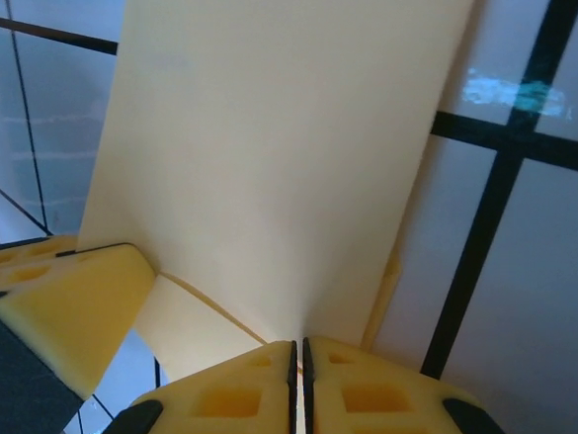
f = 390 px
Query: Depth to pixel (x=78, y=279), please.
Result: 102 mm.
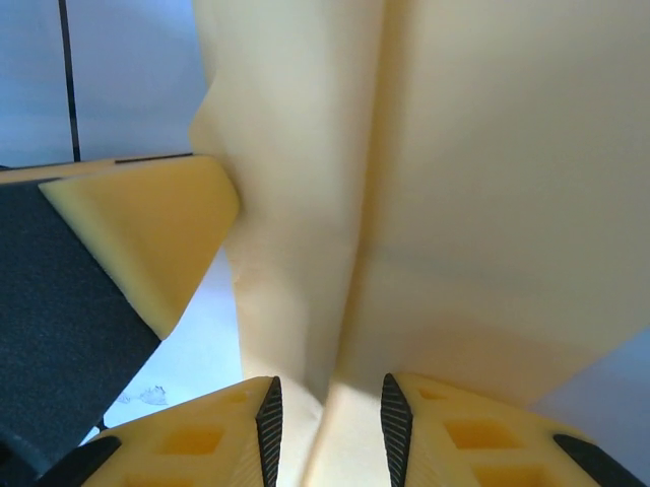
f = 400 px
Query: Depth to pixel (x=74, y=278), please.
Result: 70 mm.
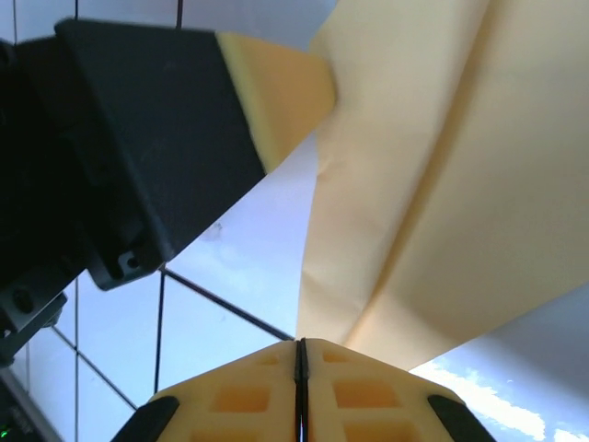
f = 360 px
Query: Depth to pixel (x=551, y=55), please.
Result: 85 mm.
